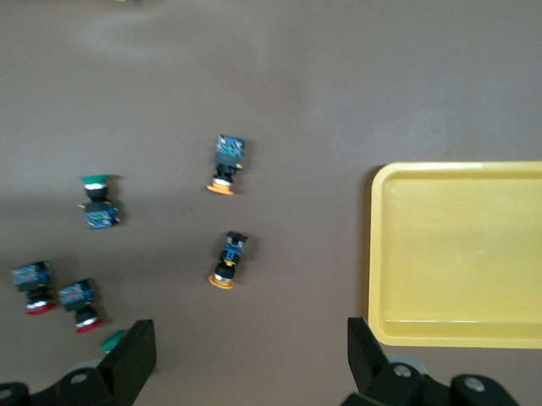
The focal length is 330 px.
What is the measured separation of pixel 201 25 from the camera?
1.517 feet

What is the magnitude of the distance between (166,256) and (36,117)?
284 mm

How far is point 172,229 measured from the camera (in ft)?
1.628

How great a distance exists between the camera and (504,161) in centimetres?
46.1

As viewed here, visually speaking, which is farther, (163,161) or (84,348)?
(84,348)

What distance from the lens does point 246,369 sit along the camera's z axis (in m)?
0.515

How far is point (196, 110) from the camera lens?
47.6 cm

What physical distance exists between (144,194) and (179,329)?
21.7 cm

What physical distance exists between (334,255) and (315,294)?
0.068 meters

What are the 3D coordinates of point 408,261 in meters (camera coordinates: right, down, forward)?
(0.201, 0.085, 0.483)

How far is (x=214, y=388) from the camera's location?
521 millimetres

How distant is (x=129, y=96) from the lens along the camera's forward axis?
47.7cm

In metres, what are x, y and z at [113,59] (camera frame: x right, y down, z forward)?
(-0.233, -0.211, 0.472)

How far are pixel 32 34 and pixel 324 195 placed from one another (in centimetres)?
48.6

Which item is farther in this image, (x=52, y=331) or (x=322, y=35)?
(x=52, y=331)

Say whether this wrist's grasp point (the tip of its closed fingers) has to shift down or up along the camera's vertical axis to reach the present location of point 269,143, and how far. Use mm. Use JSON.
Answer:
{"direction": "up", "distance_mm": 148}

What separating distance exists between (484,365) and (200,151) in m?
0.538

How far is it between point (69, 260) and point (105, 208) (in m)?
0.120

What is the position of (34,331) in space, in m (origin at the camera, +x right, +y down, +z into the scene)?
(-0.384, 0.205, 0.523)

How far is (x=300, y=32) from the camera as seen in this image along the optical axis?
18.02 inches

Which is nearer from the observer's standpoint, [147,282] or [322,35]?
[322,35]

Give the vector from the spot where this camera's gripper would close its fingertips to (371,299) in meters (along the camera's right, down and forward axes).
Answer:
(0.151, 0.076, 0.301)

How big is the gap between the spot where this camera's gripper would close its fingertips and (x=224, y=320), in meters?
0.370

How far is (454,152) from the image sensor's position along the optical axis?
0.463 m

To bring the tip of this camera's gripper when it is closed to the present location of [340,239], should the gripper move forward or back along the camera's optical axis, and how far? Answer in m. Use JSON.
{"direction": "forward", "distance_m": 0.321}
